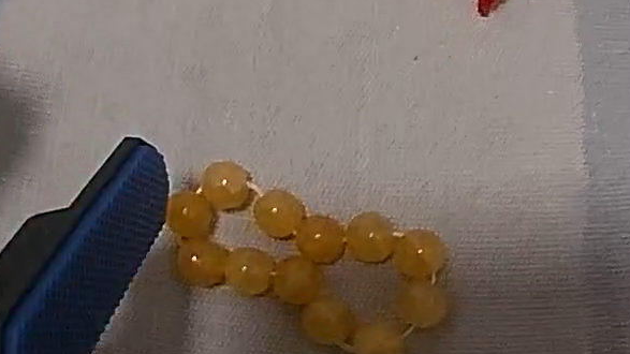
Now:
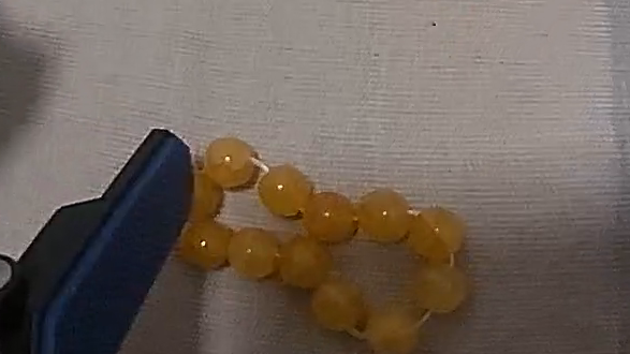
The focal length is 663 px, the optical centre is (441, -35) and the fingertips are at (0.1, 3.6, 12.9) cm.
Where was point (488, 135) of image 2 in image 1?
[468, 165]
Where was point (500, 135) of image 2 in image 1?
[479, 165]
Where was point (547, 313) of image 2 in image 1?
[524, 330]
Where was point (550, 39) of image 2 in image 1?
[525, 75]
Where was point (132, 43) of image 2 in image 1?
[131, 74]
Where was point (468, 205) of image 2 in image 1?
[449, 229]
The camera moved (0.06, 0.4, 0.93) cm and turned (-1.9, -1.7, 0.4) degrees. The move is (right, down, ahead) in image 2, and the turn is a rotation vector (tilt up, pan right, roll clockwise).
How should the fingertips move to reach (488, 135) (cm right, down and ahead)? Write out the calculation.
In image 1: (468, 165)
Lens distortion: small
Corrected for the turn = (468, 165) rotated by (1.9, 1.7, -0.4) degrees = (489, 141)
Disparity in y = 141 - 135 = 6 px, too small to triangulate
Depth ≈ 12.9 cm
Right of the camera = (x - centre x) · depth / focal length = (488 - 441) · 12.9 / 663 = 0.9 cm
Down from the camera = (y - centre y) · depth / focal length = (135 - (-35)) · 12.9 / 663 = 3.3 cm
Offset = (right, down, depth) - fingertips = (0.9, 3.3, 12.9) - (0.1, 3.6, 12.9) = (0.8, -0.3, 0.0) cm
Between the fingers? yes
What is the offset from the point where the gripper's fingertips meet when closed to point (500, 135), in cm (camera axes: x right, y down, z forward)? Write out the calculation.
In image 1: (479, 165)
Lens distortion: small
Corrected for the turn = (479, 165) rotated by (1.9, 1.7, -0.4) degrees = (500, 141)
Disparity in y = 141 - 135 = 6 px, too small to triangulate
Depth ≈ 12.9 cm
Right of the camera = (x - centre x) · depth / focal length = (500 - 441) · 12.9 / 663 = 1.1 cm
Down from the camera = (y - centre y) · depth / focal length = (135 - (-35)) · 12.9 / 663 = 3.3 cm
Offset = (right, down, depth) - fingertips = (1.1, 3.3, 12.9) - (0.1, 3.6, 12.9) = (1.0, -0.3, 0.0) cm
Between the fingers? yes
